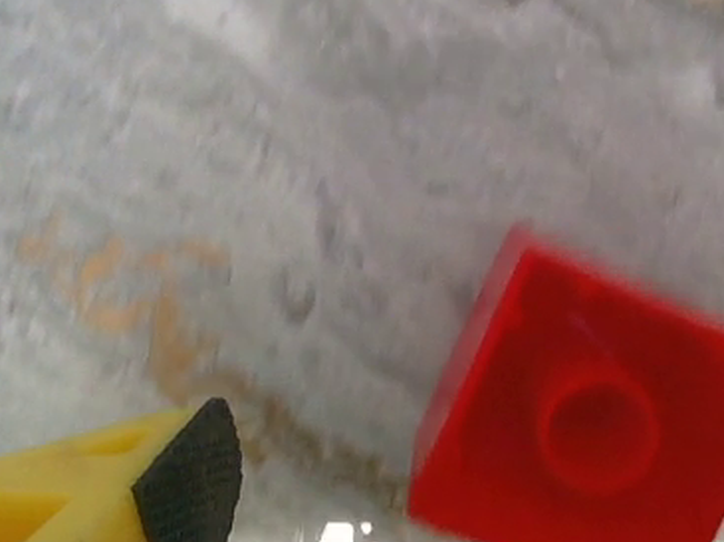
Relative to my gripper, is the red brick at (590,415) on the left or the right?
right
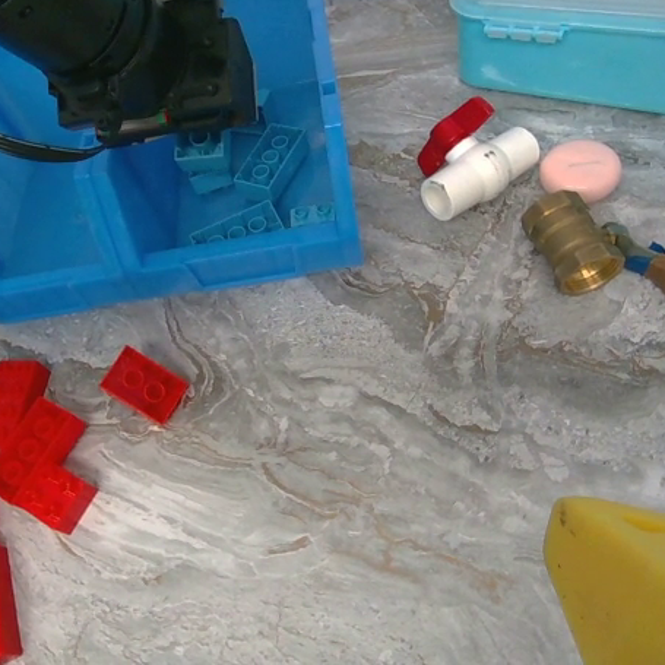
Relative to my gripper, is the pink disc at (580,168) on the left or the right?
right
